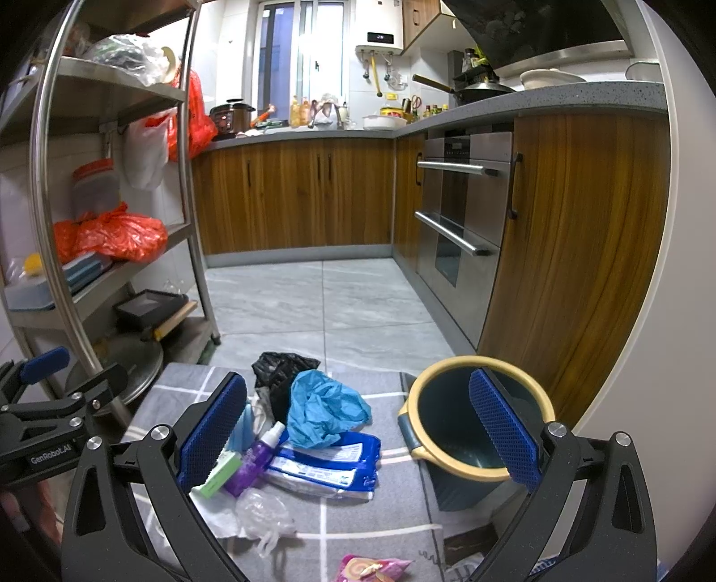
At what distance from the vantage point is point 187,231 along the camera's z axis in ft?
2.307

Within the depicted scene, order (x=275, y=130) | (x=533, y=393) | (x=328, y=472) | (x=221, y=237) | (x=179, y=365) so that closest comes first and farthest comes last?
(x=328, y=472) < (x=533, y=393) < (x=179, y=365) < (x=221, y=237) < (x=275, y=130)

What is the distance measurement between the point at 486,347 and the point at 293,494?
601mm

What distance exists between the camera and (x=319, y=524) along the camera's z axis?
0.250m

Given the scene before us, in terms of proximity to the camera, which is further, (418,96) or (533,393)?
(418,96)

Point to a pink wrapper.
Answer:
(372, 569)

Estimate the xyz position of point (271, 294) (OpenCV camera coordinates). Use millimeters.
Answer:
(-424, -4, 1300)

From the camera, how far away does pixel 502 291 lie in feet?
1.982

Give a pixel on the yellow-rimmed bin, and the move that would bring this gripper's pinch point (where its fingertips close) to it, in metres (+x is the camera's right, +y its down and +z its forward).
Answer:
[448,381], offset (0.171, 0.128, 0.364)

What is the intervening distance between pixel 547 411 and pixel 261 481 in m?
0.460

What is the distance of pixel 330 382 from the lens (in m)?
0.416

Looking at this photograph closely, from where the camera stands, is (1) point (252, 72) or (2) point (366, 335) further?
(1) point (252, 72)

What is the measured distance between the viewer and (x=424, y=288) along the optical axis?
1.183 meters

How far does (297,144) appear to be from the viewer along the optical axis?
1344mm

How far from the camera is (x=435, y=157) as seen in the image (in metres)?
0.917

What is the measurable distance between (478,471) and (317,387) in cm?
26.9

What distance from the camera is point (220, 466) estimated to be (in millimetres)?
241

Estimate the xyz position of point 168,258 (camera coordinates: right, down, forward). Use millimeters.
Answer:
(-947, -182, 1125)

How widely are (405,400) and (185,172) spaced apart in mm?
846
